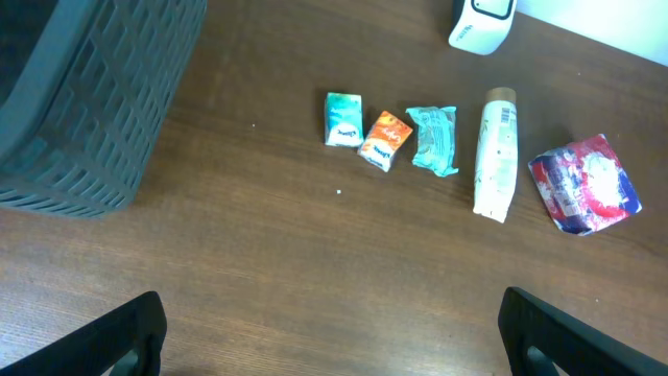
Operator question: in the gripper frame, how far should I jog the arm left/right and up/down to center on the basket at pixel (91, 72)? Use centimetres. Left by 16.7cm, up by 4.2cm
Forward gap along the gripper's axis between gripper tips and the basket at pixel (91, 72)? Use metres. 0.171m
